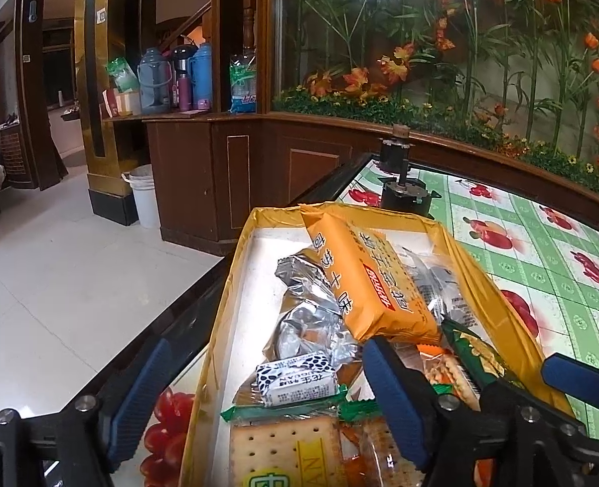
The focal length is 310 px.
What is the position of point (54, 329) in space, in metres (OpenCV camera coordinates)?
(-1.103, 0.387, 1.036)

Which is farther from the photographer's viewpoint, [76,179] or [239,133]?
[76,179]

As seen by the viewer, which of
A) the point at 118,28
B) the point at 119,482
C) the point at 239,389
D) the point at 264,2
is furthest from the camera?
the point at 118,28

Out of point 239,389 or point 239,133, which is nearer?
point 239,389

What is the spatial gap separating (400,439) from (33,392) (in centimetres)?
133.8

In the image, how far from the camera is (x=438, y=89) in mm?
1097

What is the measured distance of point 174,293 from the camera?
1354 mm

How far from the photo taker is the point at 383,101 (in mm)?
1198

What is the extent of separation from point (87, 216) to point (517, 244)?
8.326 ft

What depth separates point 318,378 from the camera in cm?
12.3

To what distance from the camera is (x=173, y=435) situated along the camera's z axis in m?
0.12

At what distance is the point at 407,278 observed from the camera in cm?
19.0

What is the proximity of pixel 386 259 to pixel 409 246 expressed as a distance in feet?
0.34

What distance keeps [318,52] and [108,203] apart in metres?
1.67

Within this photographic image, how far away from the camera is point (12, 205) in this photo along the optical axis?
84.73 inches

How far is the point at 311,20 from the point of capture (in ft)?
3.67

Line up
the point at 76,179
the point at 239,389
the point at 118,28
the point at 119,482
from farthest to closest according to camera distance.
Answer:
1. the point at 76,179
2. the point at 118,28
3. the point at 239,389
4. the point at 119,482

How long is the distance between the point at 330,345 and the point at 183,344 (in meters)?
0.10

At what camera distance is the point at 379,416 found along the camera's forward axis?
117 millimetres

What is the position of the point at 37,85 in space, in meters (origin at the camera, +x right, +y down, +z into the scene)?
(-2.746, -1.782, 2.079)

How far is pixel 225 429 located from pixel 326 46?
142.0cm

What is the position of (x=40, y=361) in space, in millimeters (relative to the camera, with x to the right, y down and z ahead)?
(-1069, 488, 876)
